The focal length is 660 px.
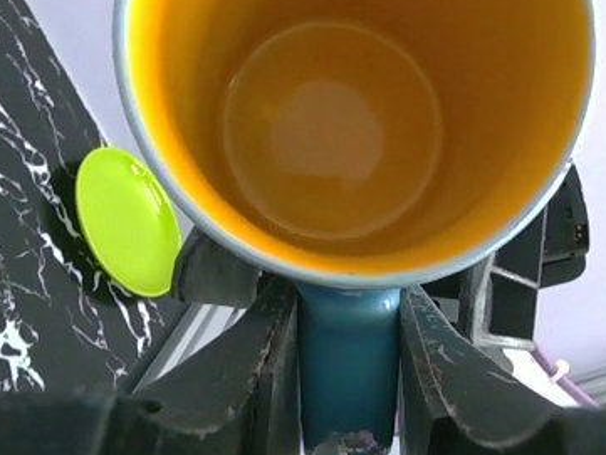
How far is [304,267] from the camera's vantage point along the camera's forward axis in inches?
4.01

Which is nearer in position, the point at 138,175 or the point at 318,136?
the point at 318,136

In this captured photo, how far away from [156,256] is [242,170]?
0.537 m

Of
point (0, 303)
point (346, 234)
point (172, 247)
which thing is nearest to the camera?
point (346, 234)

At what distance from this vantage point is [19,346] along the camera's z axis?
49.2 centimetres

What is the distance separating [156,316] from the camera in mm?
660

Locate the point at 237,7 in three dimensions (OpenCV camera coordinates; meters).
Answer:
(-0.014, -0.048, 0.143)

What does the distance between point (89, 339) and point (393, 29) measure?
47.6 centimetres

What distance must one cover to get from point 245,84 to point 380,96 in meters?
0.033

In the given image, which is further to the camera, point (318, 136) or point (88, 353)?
point (88, 353)

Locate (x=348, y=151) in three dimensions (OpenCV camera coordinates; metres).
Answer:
(0.011, -0.018, 0.156)

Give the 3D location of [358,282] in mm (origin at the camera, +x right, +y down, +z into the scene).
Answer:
(9, 9, 103)

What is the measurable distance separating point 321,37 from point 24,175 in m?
0.462

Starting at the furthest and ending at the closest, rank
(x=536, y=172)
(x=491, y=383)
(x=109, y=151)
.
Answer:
(x=109, y=151) > (x=536, y=172) > (x=491, y=383)

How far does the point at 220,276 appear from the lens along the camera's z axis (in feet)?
0.698

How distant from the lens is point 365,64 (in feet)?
0.514

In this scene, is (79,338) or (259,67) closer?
(259,67)

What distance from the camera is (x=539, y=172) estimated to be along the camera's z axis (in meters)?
0.110

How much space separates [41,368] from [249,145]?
409mm

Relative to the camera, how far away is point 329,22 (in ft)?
0.518

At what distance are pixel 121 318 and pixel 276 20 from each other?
1.632 ft

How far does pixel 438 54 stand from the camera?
145mm

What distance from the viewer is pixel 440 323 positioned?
11.0 centimetres
